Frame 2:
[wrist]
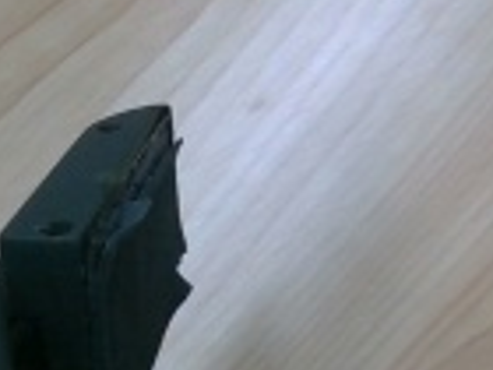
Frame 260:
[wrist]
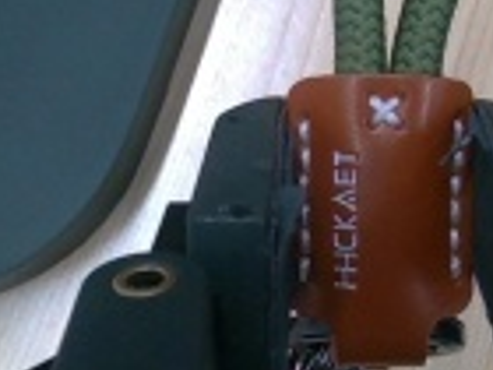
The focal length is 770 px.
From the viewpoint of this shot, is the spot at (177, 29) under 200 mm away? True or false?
False
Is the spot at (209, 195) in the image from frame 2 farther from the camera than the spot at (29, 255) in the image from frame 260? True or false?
False
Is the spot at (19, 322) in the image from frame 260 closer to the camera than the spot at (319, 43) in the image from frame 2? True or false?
False
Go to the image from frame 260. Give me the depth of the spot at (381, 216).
92 mm
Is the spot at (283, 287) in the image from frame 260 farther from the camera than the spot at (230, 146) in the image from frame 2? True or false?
False
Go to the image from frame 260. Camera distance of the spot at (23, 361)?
267 mm
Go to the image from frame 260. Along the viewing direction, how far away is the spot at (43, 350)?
268 mm
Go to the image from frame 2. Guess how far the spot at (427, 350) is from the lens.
155 mm
